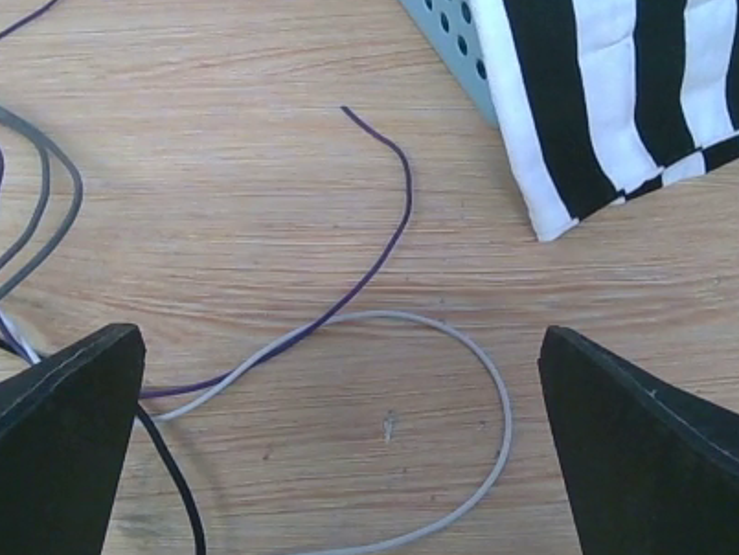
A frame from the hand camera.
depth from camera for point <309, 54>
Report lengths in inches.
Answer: 11.9 in
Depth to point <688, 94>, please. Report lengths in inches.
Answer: 9.7 in
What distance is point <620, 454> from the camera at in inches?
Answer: 4.4 in
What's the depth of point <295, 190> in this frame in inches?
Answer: 10.4 in
